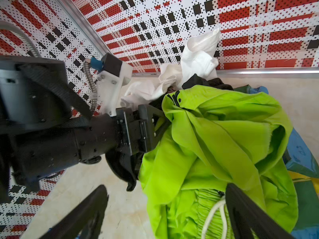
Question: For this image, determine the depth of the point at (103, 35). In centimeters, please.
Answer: 56.4 cm

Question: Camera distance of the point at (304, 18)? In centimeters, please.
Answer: 26.2 cm

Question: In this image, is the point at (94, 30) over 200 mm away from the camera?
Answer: yes

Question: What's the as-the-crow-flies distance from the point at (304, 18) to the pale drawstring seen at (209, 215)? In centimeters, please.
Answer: 41.1 cm

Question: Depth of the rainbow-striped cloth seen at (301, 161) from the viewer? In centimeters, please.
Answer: 21.0 cm

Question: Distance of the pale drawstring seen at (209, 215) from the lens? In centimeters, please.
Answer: 18.7 cm

